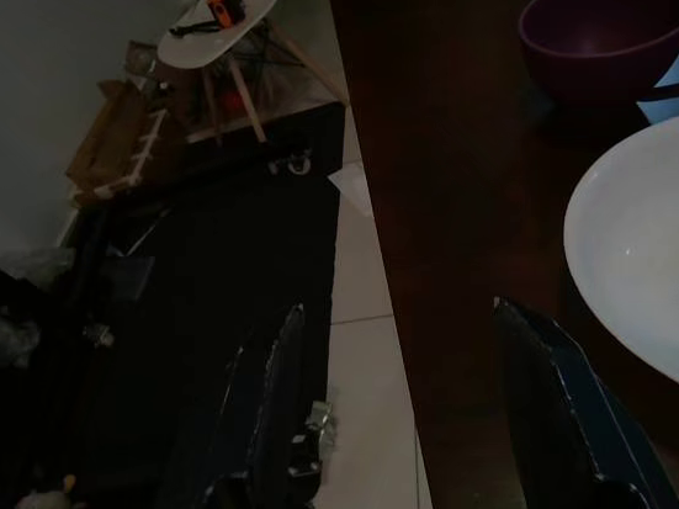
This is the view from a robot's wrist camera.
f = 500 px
Not the pixel distance, the real one: how far is the point at (x=536, y=142) from the point at (x=409, y=203)?
(1) 4 cm (2) 43 cm (3) 20 cm (4) 9 cm
-> 4
How far is the point at (x=646, y=174) away from the point at (x=403, y=109)?
(1) 38 cm (2) 74 cm (3) 10 cm (4) 19 cm
-> 4
Which object, the point at (x=403, y=109) or the point at (x=536, y=142), has more distance to the camera?
(1) the point at (x=536, y=142) (2) the point at (x=403, y=109)
-> 2
What's the z-distance of the point at (x=562, y=91) from the camera?
(1) 20 cm (2) 29 cm (3) 13 cm
-> 2
What's the as-the-crow-flies distance from the point at (x=391, y=231) to the point at (x=562, y=91)?
(1) 19 cm (2) 13 cm (3) 28 cm
-> 2
